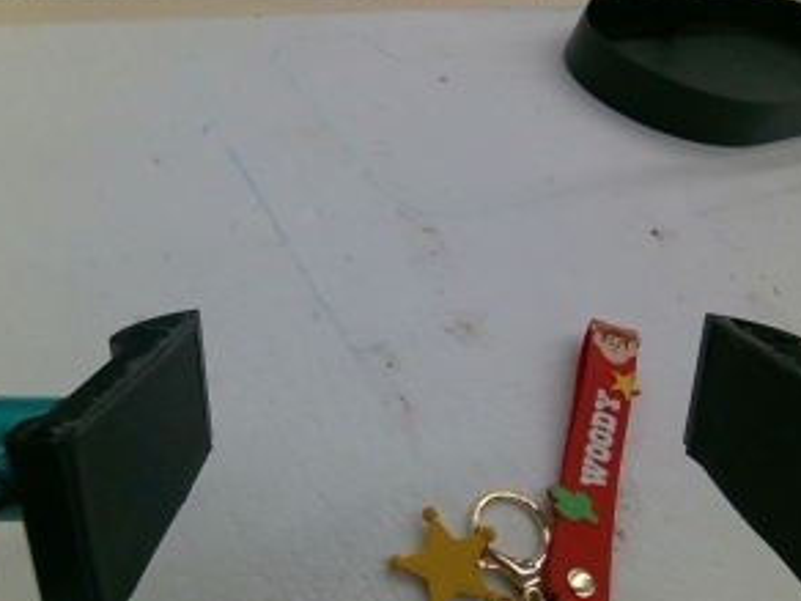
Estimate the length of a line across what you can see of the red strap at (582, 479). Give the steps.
Actual size ~ 1.7 cm
Opposite edges: (562, 477), (616, 484)
Apparent size = sqrt((616 - 562)**2 + (484 - 477)**2) = 54 px
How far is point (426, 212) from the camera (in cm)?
26.1
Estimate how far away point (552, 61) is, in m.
0.401
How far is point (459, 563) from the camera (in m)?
0.159
